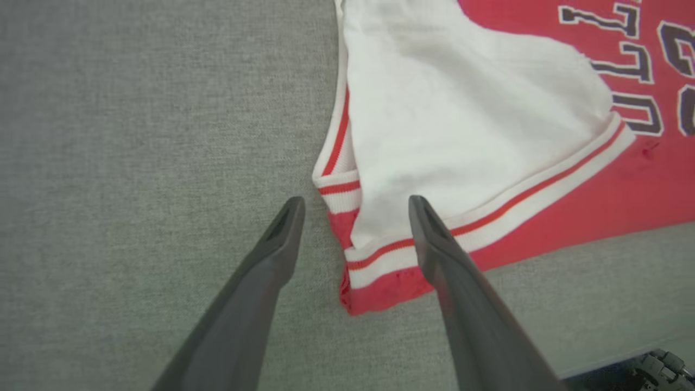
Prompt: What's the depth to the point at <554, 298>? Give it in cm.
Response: ~13.4 cm

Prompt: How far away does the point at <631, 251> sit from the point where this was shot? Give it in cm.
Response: ~14.2 cm

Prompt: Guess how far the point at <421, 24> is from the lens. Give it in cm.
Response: ~12.5 cm

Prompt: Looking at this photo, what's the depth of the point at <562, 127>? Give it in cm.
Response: ~13.1 cm

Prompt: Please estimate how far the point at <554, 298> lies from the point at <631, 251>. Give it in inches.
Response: ~2.3 in

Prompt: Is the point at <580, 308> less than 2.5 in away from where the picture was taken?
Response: no

